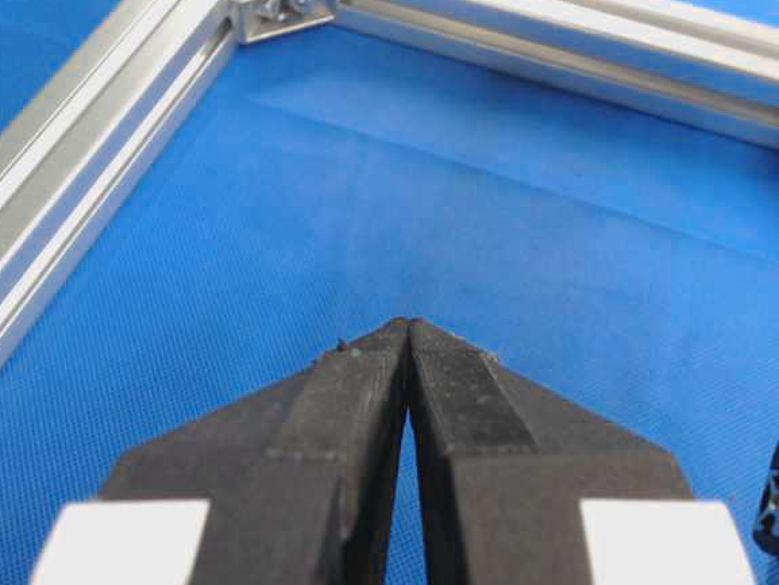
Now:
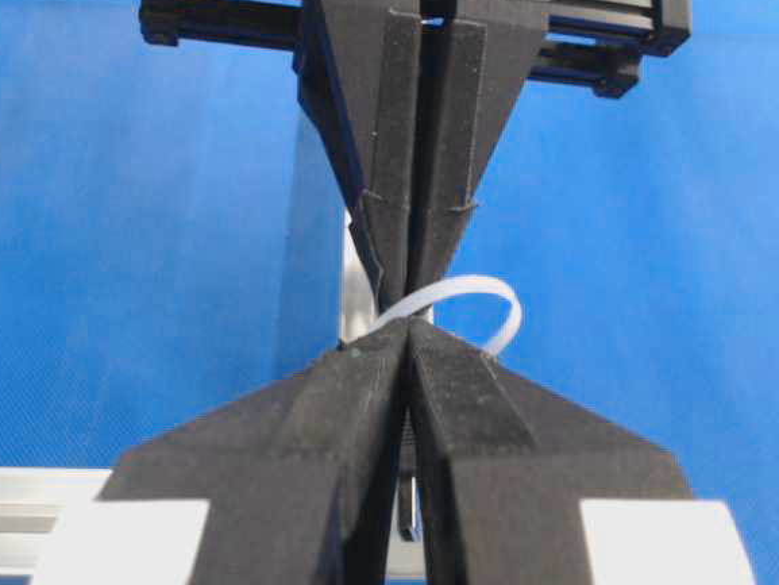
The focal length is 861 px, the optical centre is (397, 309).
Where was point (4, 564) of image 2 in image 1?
out of view
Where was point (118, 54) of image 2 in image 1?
[527, 247]
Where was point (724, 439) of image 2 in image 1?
out of view
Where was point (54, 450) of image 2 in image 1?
out of view
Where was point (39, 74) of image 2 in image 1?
[420, 256]
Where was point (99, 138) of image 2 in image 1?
hidden
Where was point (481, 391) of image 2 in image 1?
on the gripper
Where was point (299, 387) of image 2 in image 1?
on the gripper
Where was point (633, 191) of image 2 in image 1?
out of view
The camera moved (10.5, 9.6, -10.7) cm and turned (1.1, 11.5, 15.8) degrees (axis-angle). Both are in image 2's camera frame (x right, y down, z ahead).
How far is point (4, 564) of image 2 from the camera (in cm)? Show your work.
Match in image 1: out of view, so can't triangulate
Depth ~ 21.7 cm
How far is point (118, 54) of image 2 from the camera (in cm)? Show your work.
Match in image 1: (527, 247)
Lens distortion: small
Without the rotation = (527, 247) rotated by (-1.1, -11.5, -15.8) degrees = (336, 255)
Disparity in x = 336 - 118 = 218 px
Pixels from centre = 336 - 397 = -61 px
Depth = (focal length * move right - pixels from centre * move ahead) / disparity = (861 * 10.5 - (-61) * (-10.7)) / 218 = (9040.5 - 652.7) / 218 = 8387.8 / 218 = 38.5 cm
